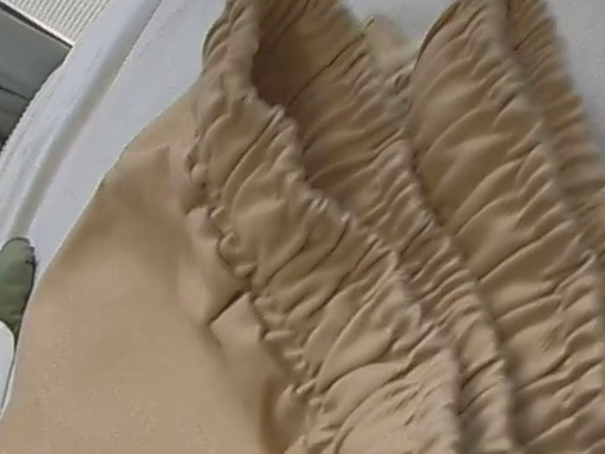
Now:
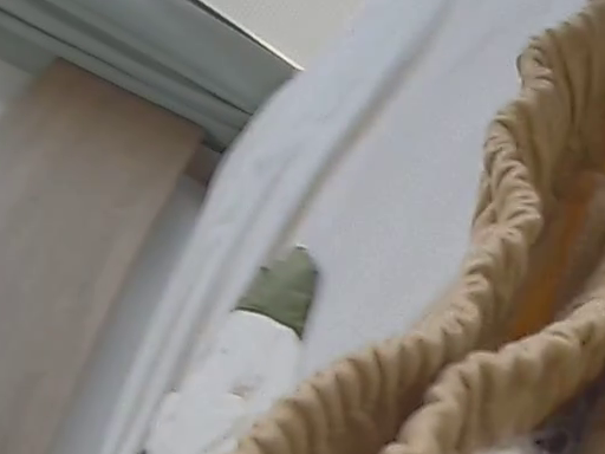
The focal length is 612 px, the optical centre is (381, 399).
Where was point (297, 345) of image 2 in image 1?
[10, 341]
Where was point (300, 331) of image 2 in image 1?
[15, 325]
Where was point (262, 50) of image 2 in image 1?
[37, 30]
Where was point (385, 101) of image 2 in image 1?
[111, 79]
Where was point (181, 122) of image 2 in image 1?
out of view
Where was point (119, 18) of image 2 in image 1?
out of view
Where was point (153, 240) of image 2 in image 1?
out of view
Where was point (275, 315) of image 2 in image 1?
out of view
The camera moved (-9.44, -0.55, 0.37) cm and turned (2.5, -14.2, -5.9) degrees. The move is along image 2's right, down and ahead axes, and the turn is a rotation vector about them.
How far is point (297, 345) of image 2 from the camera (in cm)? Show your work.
Same point in image 1: (10, 341)
Lens distortion: too large to triangulate
Depth by eye ≈ 45.3 cm
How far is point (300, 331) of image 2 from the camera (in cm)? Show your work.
Same point in image 1: (15, 325)
Lens distortion: too large to triangulate
Depth by eye ≈ 46.6 cm
